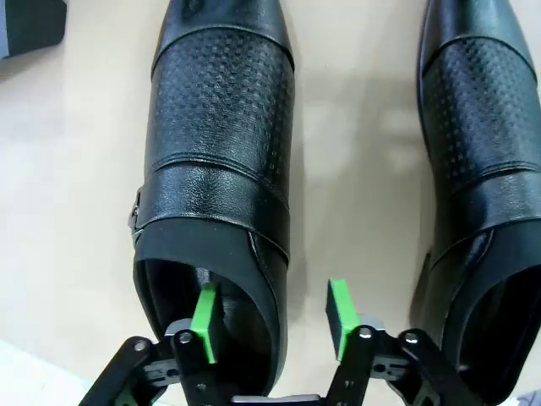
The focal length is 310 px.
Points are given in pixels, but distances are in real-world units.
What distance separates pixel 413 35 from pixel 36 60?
0.31 metres

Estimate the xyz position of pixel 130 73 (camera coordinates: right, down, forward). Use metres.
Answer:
(-0.100, -0.096, 0.190)

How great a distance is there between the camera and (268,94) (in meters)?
0.14

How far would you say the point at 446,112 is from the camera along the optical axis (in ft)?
0.44

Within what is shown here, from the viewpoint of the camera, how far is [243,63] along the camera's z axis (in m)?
0.14

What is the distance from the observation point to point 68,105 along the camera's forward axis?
0.20 m

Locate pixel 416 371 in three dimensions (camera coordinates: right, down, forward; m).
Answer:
(0.049, 0.055, 0.085)

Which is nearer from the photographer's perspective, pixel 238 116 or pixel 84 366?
pixel 238 116

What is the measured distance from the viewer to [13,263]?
0.27 metres

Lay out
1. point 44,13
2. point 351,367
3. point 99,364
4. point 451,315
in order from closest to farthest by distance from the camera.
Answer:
point 351,367 < point 451,315 < point 44,13 < point 99,364

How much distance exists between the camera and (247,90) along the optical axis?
13.5cm

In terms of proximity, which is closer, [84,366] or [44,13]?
[44,13]

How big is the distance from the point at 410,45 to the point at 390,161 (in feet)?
0.25

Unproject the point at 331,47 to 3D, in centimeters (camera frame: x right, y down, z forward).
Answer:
(3.8, -9.8, 16.8)

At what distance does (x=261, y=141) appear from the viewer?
13.6 cm

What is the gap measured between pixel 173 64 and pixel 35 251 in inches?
10.09

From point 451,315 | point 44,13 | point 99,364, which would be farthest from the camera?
point 99,364

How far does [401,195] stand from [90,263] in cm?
25.9

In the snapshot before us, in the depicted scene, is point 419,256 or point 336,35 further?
point 419,256

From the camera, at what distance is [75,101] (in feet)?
0.66

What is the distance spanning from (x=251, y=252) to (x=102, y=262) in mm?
187

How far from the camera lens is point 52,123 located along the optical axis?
0.21 metres

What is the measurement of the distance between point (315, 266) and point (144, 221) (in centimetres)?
12.6
